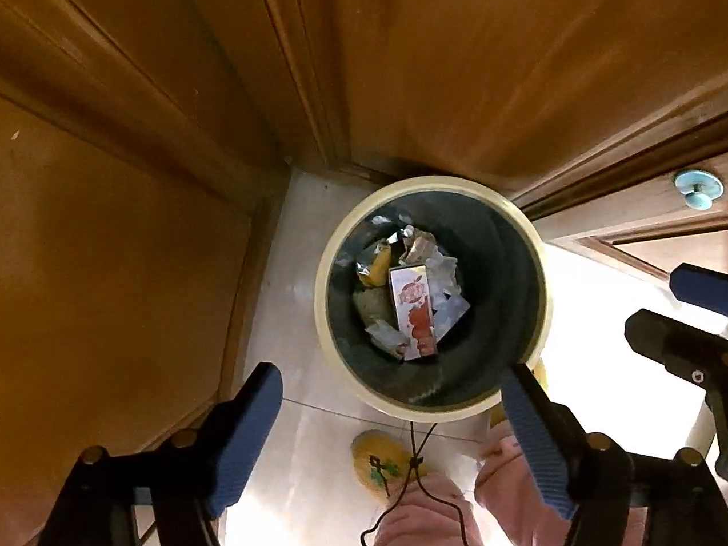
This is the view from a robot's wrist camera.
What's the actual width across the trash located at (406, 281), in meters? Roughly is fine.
Best guess: 0.05 m.
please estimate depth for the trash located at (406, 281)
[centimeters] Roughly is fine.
The depth is 47 cm.
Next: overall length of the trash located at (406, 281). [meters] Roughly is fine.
0.13 m or so.
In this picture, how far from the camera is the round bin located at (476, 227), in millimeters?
404 mm from the camera.
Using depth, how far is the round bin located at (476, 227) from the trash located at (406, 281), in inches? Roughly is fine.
It's about 5 in.
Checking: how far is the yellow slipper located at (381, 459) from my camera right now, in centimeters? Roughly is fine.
Approximately 51 cm.
